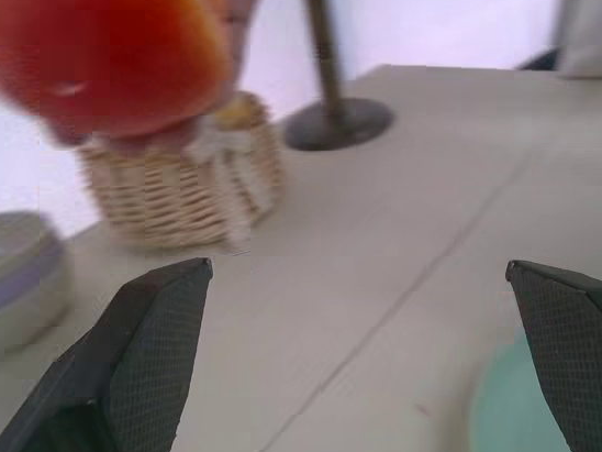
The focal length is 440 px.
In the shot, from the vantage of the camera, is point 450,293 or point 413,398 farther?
point 450,293

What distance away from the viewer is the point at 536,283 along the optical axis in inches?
3.56

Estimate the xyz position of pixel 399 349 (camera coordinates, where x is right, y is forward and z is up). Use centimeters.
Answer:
(6.4, 27.6, -8.0)

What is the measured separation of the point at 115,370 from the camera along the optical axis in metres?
0.061

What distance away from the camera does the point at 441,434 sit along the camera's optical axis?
217 millimetres

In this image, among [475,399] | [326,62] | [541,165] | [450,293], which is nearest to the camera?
[475,399]

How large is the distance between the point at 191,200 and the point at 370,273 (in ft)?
0.664

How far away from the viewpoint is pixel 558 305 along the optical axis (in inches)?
3.23

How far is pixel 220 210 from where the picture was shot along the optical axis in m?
0.451

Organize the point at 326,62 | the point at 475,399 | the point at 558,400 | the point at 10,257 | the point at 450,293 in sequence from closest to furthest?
the point at 558,400, the point at 475,399, the point at 450,293, the point at 10,257, the point at 326,62

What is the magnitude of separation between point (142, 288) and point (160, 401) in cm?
2.0

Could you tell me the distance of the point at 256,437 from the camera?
249mm

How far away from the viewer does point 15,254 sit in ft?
1.208

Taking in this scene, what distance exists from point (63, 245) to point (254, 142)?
0.211m

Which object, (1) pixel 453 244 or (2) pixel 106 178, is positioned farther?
(2) pixel 106 178

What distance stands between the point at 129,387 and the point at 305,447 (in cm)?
20.2

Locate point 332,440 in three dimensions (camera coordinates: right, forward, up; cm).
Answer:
(1.7, 23.6, -11.9)

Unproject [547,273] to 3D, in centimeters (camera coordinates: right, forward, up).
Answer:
(5.1, 8.7, -1.0)

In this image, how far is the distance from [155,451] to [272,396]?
21.1 centimetres

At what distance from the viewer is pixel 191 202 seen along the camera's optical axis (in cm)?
44.6

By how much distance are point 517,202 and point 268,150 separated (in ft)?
0.864

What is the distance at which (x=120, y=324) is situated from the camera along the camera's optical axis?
68 mm

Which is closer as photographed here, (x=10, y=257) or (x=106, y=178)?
(x=10, y=257)
